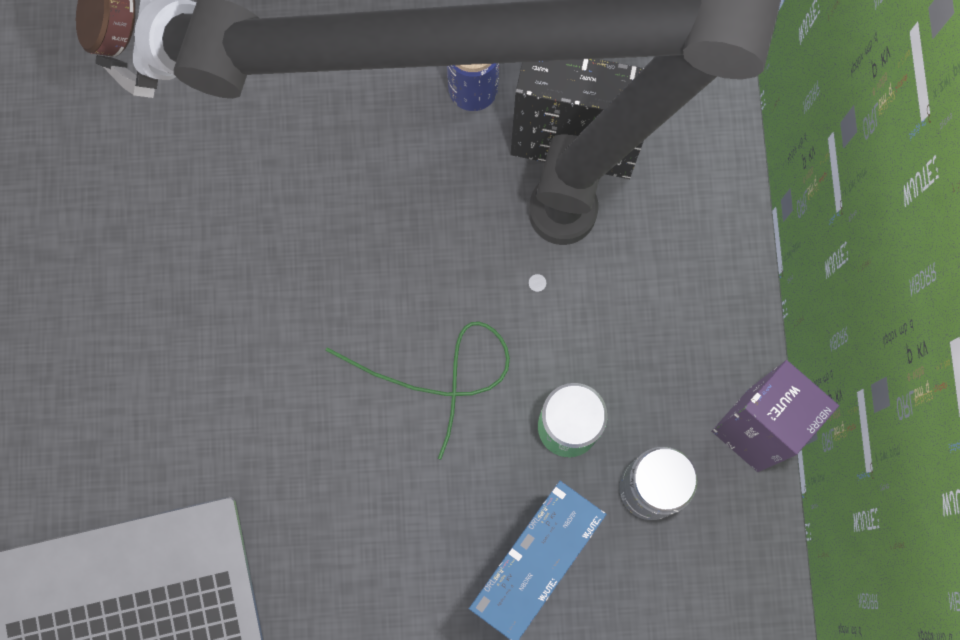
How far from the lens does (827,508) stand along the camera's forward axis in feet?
7.033

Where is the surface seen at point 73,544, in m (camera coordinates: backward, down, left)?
(-1.573, 0.264, 0.478)

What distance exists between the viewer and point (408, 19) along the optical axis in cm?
113.7

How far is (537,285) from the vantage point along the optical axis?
1.649m

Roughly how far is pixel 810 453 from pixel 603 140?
3.531 ft

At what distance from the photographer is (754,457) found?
155.6cm

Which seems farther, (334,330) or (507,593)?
(334,330)

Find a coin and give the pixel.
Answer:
(537, 283)

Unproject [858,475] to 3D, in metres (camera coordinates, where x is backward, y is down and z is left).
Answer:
(-1.964, 0.228, -0.556)

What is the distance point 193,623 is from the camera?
1.554m

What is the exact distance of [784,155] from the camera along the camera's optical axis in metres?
2.298

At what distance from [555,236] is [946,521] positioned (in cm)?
58.3

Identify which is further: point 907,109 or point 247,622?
point 907,109

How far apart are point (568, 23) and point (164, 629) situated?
34.63 inches

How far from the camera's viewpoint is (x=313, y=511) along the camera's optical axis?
5.228ft

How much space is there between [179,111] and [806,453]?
1.194 meters

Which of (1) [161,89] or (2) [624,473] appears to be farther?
(1) [161,89]

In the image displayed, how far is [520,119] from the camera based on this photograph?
155.4 cm
